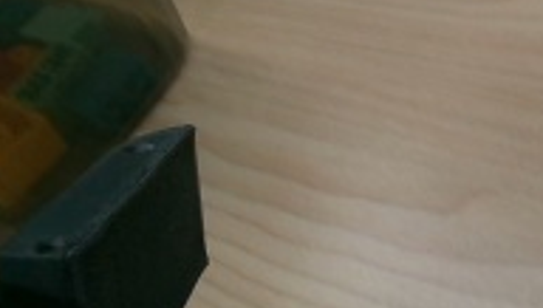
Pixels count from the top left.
- Which is the more faraway one, point [380, 235] or point [52, 168]?
= point [52, 168]
- What's the distance from my viewpoint to point [60, 43], in centimetres? Leave out the unit.
= 22.0
- Given point [111, 122] and point [524, 286], return the one farther from the camera.
= point [111, 122]
- I'm trying to figure out if point [439, 286] or point [306, 170] is closer to the camera. Which?
= point [439, 286]
- If you measured straight from point [380, 235] to point [524, 286] with a ruler, what would you get, in centimetres? Leave out the unit.
= 4.9
- Determine the distance from point [306, 170] to point [111, 122]. Give it in centimetres. Leave out the unit.
= 8.2
- how far between point [60, 43] and point [52, 168]
Give it in centimetres. Leave out the unit.
= 4.8
